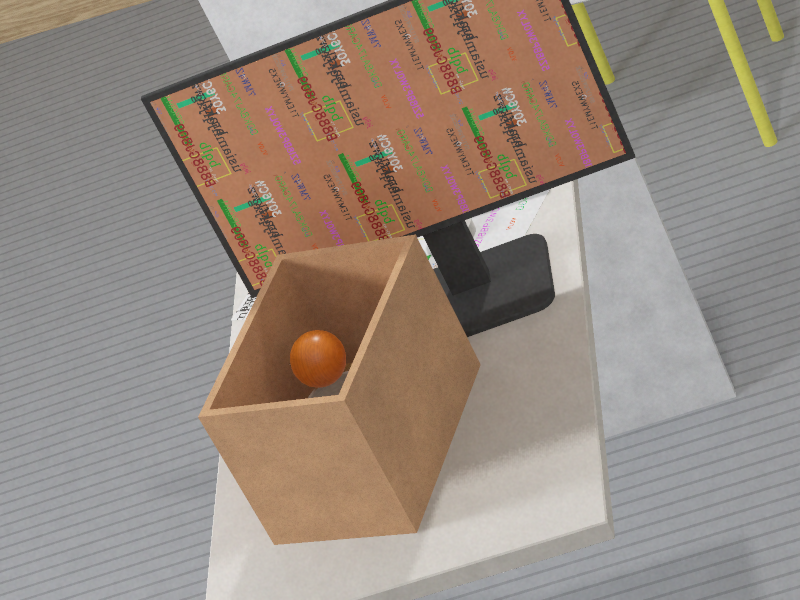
Could you estimate how far point x=395, y=125 is from the camera? Tell me briefly. I'd say 3.11 meters.
Could you estimate how far point x=33, y=361 is from the camera? Tell me briefly. I'd say 5.37 meters.
Could you estimate how far point x=586, y=505 is from the camera? Tell me briefly. I'd say 2.85 meters.
Could you estimate how far the monitor located at x=399, y=140 is from the camera? Tell me briefly. I'd say 3.12 meters.
Could you estimate how far point x=239, y=125 is from the camera? Tell me briefly. I'd say 3.10 meters.
Could you estimate how far point x=228, y=471 is from the camera? Tell me briefly. I'd say 3.19 meters.
Camera-to-point x=413, y=337 range? Tell me briefly. Approximately 2.99 meters.
